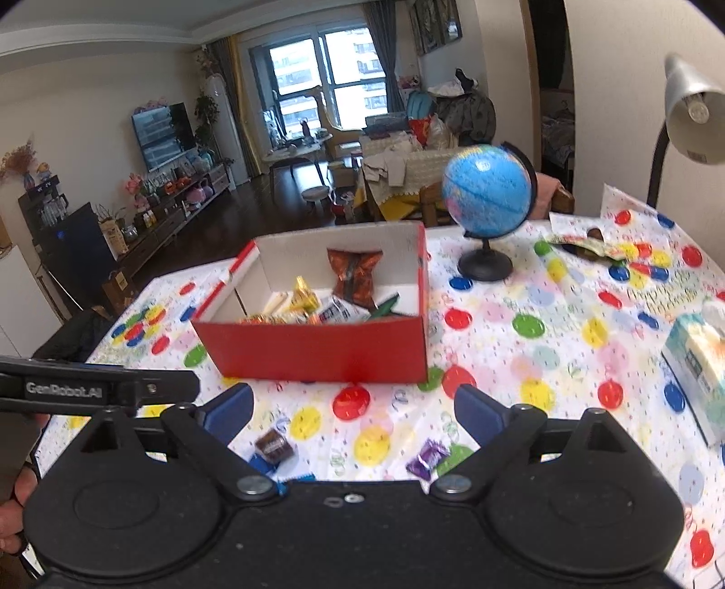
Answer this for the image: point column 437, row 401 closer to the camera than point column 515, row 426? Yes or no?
no
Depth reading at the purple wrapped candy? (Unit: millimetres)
310 mm
